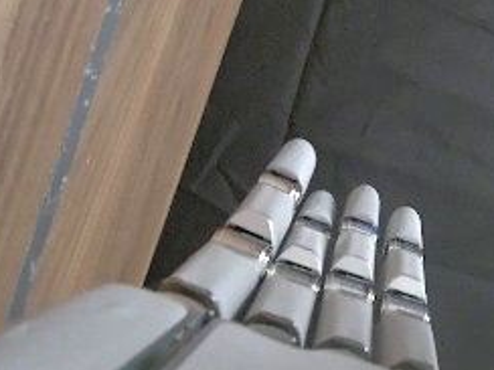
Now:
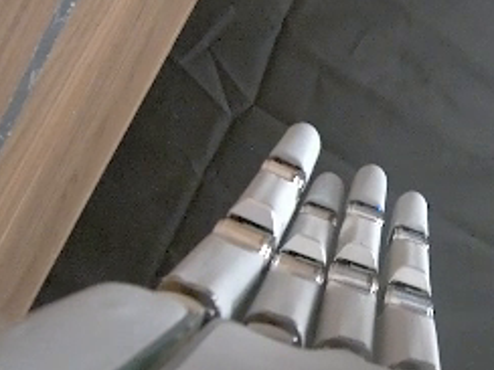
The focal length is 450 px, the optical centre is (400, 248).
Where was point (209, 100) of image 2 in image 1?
[227, 218]
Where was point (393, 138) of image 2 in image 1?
[422, 210]
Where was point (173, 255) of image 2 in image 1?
out of view
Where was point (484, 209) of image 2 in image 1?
out of view
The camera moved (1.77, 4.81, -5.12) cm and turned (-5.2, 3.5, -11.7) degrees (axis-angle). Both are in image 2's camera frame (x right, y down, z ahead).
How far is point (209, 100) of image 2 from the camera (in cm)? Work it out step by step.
Same point in image 1: (227, 218)
Lens distortion: small, but non-square pixels can throw off triangulation
Depth by eye ≈ 58.2 cm
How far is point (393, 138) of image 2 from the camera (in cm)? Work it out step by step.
Same point in image 1: (422, 210)
Lens distortion: small, but non-square pixels can throw off triangulation
Depth by eye ≈ 64.9 cm
